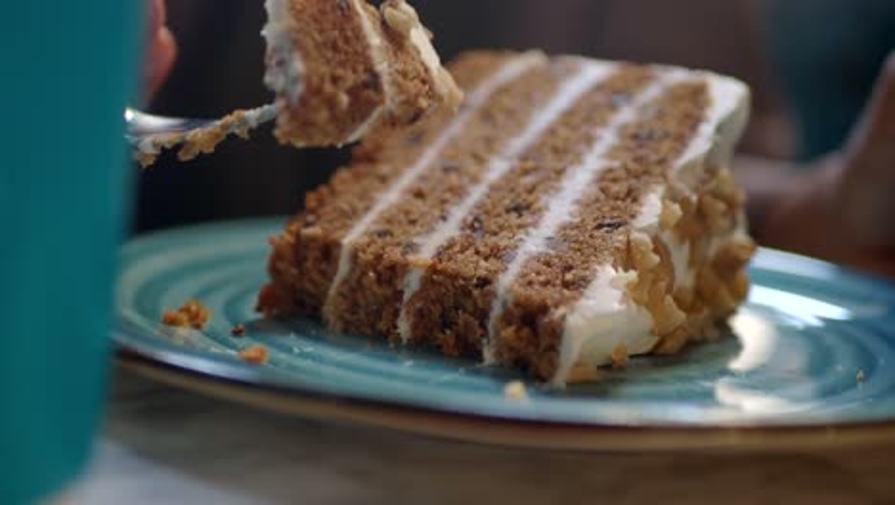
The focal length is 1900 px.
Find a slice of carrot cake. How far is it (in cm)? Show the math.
Position in the image: (534, 220)
Edges: (270, 270), (733, 182)
Size in the image = √((733 - 270)² + (270 - 182)²) = 471 px
Real size ≈ 10.5 cm
Depth = focal length · real size / size in the image = 1900 · 10.5 / 471 = 42.4 cm
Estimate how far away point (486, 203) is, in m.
0.428
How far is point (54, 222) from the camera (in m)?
0.265
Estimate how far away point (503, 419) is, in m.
0.309
